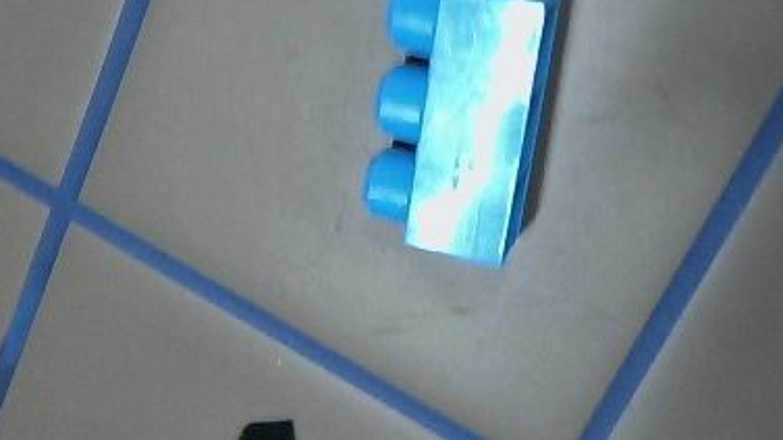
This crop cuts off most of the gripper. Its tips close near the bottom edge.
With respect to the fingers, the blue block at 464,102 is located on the left.
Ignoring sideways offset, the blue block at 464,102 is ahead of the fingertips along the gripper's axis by 6.5 inches.
